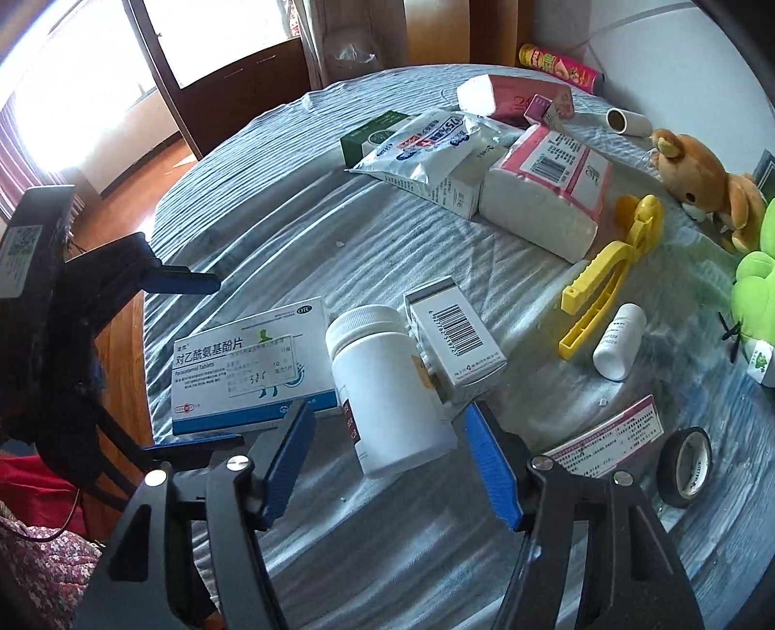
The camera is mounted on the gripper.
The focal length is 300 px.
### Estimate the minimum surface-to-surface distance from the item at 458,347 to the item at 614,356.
68 millimetres

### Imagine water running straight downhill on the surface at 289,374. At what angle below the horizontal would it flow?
1°

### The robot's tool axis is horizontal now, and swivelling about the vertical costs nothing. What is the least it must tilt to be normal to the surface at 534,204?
3°

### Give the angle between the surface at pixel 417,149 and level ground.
9°

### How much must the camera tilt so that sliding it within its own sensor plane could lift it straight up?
61°

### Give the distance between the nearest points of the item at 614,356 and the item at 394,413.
102 millimetres

